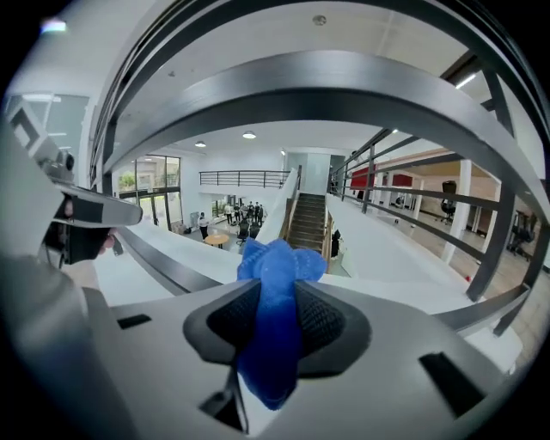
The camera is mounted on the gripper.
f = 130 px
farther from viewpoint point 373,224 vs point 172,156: point 172,156
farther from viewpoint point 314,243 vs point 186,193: point 186,193
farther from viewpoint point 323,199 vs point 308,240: point 323,199
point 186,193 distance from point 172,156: 2.3 m
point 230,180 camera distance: 6.8 m
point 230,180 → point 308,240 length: 5.3 m
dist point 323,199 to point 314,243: 2.1 m
